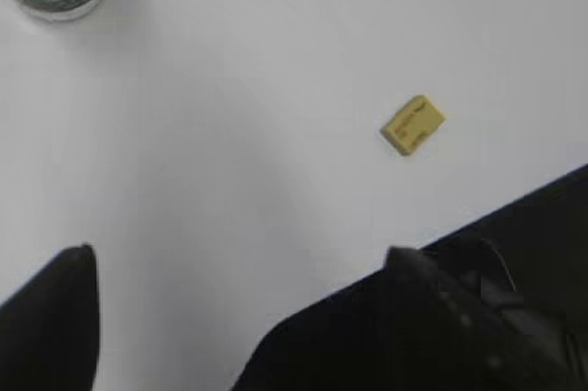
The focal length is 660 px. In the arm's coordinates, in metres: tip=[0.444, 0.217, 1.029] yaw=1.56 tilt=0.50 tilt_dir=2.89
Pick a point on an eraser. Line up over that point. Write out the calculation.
Eraser: at (413, 123)
Where the gripper would land: (172, 233)
Error right in the picture ≈ 0.139 m
Error up in the picture ≈ 0.065 m
Picture right, in the arm's axes = (cos(yaw), sin(yaw)) = (cos(1.56), sin(1.56)) = (0.011, 1.000)
Picture up, in the arm's axes = (-sin(yaw), cos(yaw)) = (-1.000, 0.011)
Move = error right × picture right + error up × picture up = 0.139 × (0.011, 1.000) + 0.065 × (-1.000, 0.011) = (-0.063, 0.140) m
New position = tip + move = (0.444, 0.217) + (-0.063, 0.140) = (0.381, 0.357) m
Length of the move = √((-0.063)² + 0.140²) = 0.154 m
Lined up before moving (within 0.02 m)? 0.154 ≥ 0.02, so no
